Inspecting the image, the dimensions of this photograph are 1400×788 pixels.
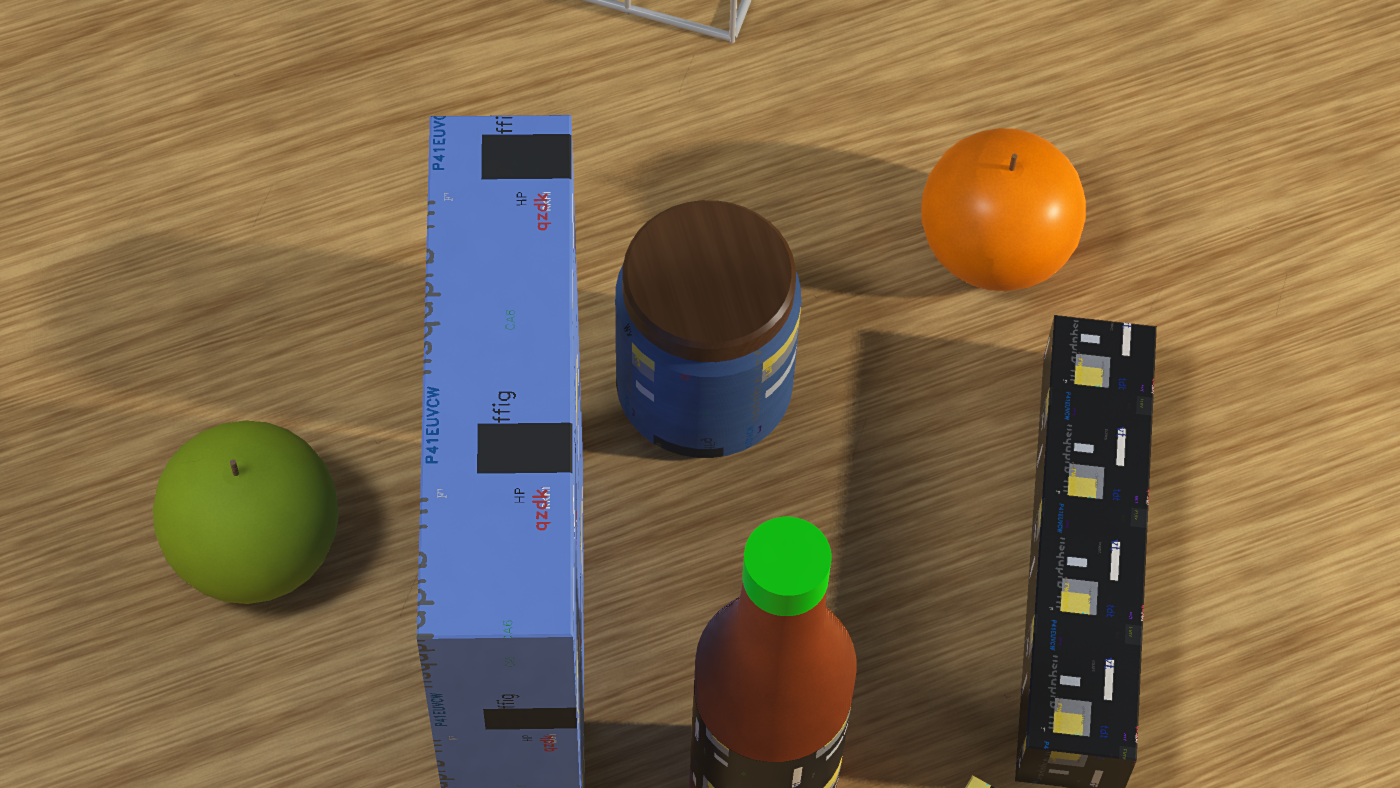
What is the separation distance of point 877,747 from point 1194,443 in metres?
0.204

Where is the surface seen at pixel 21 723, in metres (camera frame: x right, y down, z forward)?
(-0.282, 0.137, 1.201)

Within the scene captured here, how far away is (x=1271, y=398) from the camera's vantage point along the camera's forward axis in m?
1.287

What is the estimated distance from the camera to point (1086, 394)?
1242mm

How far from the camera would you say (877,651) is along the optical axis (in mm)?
1225

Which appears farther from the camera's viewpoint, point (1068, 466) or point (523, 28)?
point (523, 28)

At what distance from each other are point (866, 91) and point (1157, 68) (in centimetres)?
14.0

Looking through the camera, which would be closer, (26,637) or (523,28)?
(26,637)

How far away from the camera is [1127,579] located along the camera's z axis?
1.201 meters

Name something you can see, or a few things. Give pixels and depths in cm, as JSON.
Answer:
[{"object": "box", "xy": [502, 456], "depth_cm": 96.3}, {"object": "bottle", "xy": [774, 671], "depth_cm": 103.3}]

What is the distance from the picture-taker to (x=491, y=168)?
40.05 inches

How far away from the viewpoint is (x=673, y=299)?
1.191m

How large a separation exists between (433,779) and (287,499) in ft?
0.428

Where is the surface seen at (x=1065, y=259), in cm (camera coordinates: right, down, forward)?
(16.2, -6.0, 128.2)

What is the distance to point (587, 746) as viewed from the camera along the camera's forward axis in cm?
120.1

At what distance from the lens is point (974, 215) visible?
126.0cm

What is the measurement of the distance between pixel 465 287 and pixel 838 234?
14.25 inches

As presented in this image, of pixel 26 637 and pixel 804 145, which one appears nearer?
pixel 26 637
